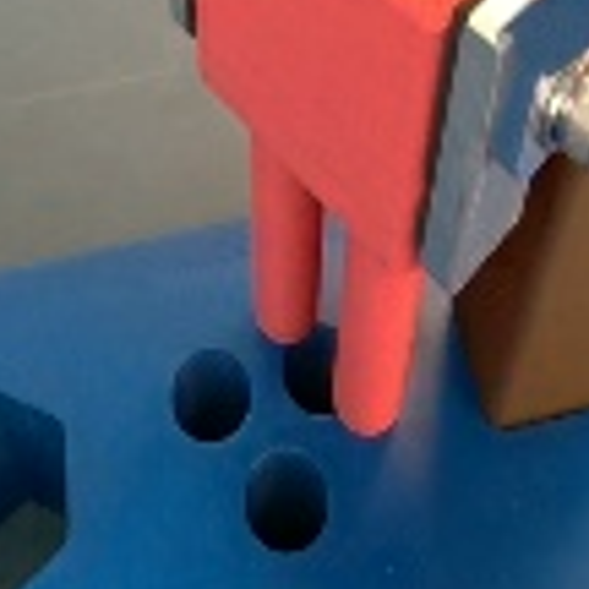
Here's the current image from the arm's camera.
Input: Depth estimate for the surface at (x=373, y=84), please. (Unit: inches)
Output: 4.9 inches
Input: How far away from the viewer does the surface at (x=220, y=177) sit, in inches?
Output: 11.6 inches
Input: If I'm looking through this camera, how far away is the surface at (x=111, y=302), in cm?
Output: 21.2 centimetres
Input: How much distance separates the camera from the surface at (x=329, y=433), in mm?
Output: 197 millimetres
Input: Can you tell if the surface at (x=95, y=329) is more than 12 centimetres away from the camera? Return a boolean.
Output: True
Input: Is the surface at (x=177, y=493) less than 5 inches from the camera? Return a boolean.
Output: False
